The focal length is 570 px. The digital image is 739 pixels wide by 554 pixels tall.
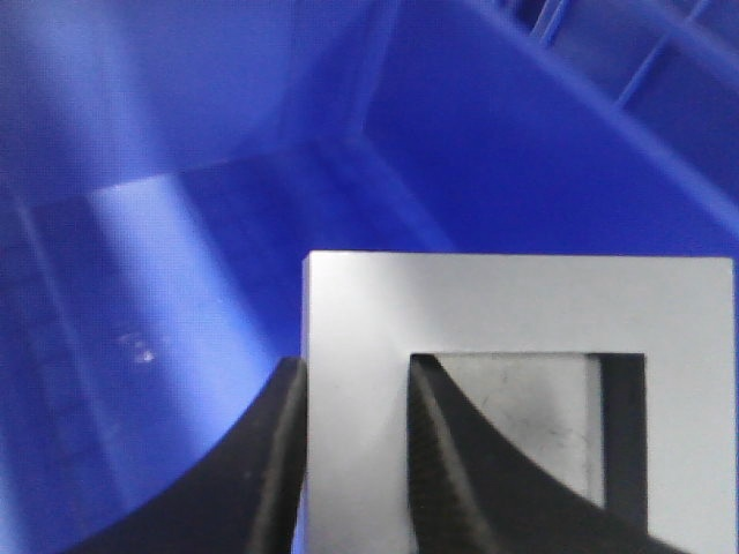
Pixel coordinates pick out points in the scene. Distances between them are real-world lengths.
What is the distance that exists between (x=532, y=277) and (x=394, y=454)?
0.044m

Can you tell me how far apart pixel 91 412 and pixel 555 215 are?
30.4 cm

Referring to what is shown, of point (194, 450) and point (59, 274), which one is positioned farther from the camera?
point (59, 274)

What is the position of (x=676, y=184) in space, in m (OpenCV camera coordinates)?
(0.171, -0.036, 0.306)

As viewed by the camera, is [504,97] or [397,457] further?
[504,97]

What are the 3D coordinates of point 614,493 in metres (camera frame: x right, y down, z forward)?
(0.054, 0.051, 0.119)

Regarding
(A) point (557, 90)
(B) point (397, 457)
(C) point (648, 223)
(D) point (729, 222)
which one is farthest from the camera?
(A) point (557, 90)

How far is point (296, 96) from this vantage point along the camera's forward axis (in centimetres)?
44.5

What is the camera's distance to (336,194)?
0.477 m

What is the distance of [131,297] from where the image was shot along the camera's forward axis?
376 mm

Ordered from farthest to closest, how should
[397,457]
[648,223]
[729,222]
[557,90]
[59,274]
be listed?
[59,274], [557,90], [648,223], [729,222], [397,457]

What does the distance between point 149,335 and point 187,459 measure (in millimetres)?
85

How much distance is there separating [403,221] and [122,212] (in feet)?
0.711

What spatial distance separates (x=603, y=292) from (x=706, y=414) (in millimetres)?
32

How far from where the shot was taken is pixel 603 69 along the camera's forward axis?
508mm

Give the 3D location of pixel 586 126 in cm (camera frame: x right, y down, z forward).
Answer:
(13.5, -7.3, 33.4)

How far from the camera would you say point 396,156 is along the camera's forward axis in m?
0.486

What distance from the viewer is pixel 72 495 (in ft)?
0.958

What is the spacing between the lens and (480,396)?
121 mm

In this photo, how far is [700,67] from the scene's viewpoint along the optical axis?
43.3 centimetres

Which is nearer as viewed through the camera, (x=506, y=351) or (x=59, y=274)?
(x=506, y=351)

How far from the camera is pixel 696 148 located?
0.458 m
